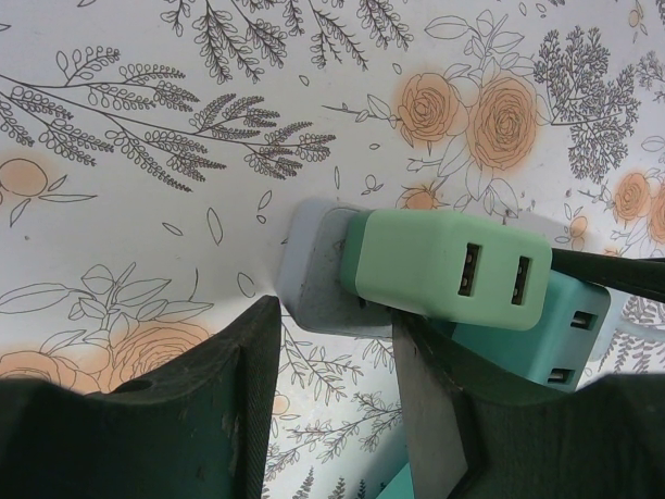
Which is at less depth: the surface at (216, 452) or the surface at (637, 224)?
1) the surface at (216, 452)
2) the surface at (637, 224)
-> 1
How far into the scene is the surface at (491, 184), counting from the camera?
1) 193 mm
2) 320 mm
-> 1
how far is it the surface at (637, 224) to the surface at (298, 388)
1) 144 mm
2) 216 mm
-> 2
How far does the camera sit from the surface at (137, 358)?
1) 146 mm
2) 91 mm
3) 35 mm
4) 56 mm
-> 1
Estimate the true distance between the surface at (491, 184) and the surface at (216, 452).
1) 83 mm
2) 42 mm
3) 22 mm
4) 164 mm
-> 4
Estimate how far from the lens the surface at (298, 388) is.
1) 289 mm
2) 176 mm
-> 2
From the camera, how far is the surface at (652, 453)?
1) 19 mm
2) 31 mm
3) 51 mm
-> 2
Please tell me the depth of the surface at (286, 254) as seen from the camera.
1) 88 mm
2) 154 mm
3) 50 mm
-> 2
